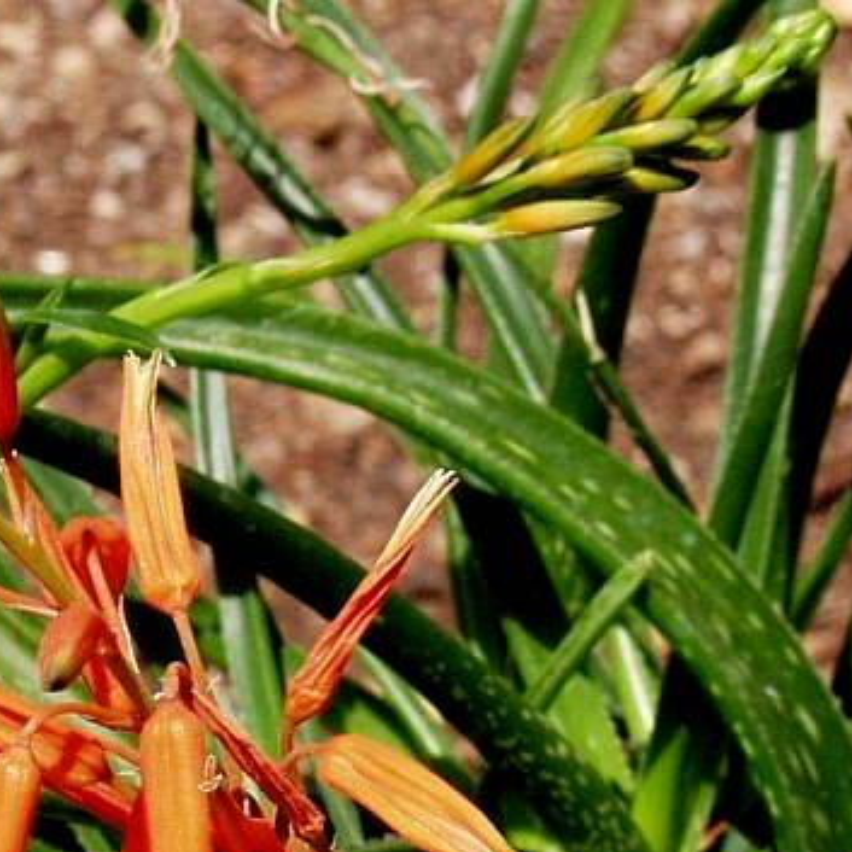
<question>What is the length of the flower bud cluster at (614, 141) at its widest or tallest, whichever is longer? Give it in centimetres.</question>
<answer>5.5 centimeters</answer>
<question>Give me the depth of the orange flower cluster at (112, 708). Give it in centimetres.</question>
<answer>41.2 centimeters</answer>
